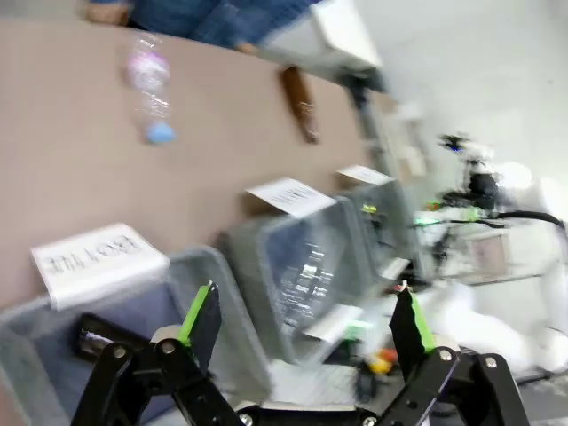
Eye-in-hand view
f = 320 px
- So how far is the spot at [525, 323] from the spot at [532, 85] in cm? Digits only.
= 243.4
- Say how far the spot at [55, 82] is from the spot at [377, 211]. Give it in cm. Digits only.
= 87.7
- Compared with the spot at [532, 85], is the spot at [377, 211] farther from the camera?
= no
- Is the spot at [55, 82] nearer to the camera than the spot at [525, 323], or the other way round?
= spot at [55, 82]
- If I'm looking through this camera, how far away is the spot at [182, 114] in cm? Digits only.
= 48.7
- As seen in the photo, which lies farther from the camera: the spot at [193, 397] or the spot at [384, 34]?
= spot at [384, 34]
